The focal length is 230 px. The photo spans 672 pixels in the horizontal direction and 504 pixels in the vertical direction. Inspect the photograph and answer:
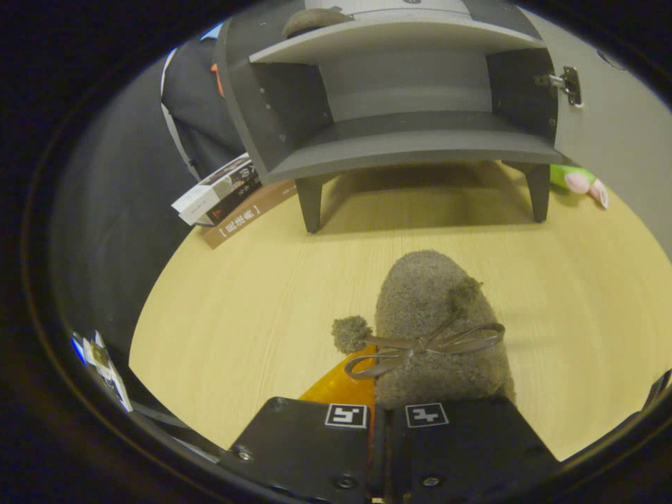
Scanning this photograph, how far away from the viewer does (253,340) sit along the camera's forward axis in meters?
0.228

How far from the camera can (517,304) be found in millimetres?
161

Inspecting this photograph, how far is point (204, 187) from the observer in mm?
386

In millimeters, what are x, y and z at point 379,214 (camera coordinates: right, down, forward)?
(66, -67, 343)

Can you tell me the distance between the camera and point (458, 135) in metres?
0.209

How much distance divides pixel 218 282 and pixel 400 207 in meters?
0.326

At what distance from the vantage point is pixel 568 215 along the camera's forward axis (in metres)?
0.215

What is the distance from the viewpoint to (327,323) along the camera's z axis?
0.722ft

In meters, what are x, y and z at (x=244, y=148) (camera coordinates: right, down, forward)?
(-0.360, -0.425, 0.697)

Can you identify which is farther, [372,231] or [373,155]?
[372,231]

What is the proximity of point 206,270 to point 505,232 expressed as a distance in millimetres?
490

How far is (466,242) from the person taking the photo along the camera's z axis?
0.248 meters

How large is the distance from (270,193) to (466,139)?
0.381 m

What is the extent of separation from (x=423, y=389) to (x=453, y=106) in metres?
0.515

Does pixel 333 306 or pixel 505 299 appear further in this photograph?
pixel 333 306

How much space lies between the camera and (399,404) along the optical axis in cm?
6.7

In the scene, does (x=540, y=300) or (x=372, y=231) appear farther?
(x=372, y=231)

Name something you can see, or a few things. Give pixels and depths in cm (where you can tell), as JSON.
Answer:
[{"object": "shoe", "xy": [430, 330]}, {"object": "bench", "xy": [246, 315], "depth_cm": 26.0}, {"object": "cabinet", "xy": [406, 140], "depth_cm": 22.5}]
